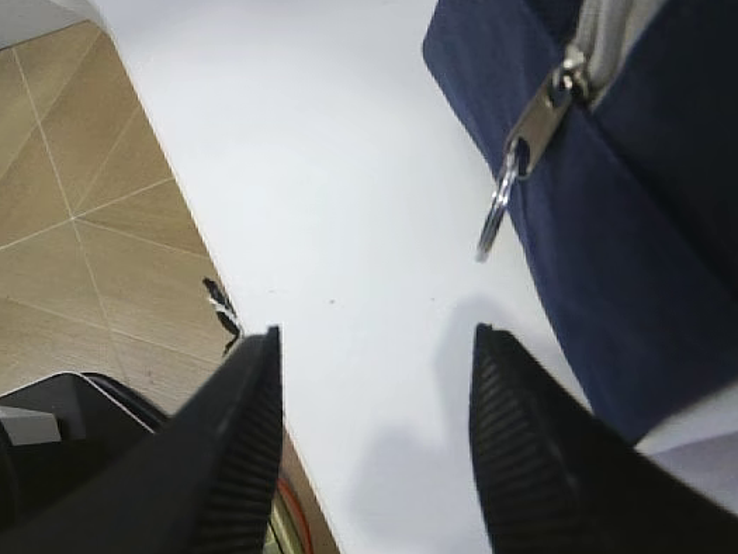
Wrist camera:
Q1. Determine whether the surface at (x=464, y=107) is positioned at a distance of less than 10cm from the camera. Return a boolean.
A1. false

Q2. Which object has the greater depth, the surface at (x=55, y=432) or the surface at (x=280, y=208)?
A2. the surface at (x=55, y=432)

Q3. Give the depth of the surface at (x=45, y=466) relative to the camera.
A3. 69.6cm

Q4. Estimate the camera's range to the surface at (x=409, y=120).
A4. 24.7cm

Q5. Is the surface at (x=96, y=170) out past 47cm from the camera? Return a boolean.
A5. true

